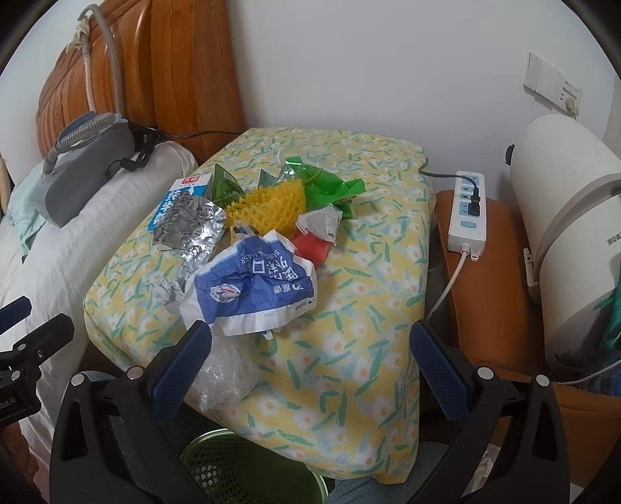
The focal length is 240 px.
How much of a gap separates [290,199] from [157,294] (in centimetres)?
15.2

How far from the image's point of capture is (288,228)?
233mm

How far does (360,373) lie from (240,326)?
0.100 meters

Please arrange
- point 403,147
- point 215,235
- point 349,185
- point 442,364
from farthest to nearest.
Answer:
point 403,147 → point 349,185 → point 215,235 → point 442,364

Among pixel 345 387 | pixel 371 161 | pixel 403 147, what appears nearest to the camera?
pixel 345 387

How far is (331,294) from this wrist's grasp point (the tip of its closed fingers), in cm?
9.4

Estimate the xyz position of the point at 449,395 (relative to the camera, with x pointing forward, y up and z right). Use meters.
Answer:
(0.062, -0.048, 0.048)

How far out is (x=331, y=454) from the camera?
0.433ft

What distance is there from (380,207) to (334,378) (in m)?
0.213

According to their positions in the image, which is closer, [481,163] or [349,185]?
[349,185]

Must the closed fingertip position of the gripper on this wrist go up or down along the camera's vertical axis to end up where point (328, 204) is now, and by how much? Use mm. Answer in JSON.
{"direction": "up", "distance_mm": 91}

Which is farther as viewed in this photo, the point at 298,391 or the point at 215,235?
the point at 215,235

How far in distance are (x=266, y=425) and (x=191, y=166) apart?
0.457 metres

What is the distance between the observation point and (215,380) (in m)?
0.149

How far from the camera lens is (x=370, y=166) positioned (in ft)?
1.178

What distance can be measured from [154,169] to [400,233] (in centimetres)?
42.1

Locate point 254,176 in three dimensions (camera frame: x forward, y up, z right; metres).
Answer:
(0.358, 0.125, -0.088)

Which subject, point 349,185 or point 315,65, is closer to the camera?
point 349,185

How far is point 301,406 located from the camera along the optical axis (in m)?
0.158

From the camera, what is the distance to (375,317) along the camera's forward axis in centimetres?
20.2

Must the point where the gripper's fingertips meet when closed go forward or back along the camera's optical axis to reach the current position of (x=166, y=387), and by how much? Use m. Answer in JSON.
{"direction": "back", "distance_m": 0.068}

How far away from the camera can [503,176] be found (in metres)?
0.403

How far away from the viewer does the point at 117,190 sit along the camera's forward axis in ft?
0.980

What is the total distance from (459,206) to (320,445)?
35.9 cm

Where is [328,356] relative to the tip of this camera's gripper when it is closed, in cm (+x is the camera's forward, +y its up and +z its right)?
(5.4, -4.6, 1.5)

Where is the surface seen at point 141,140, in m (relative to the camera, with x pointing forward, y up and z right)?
(0.382, 0.253, -0.367)

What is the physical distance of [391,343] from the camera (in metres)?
0.185
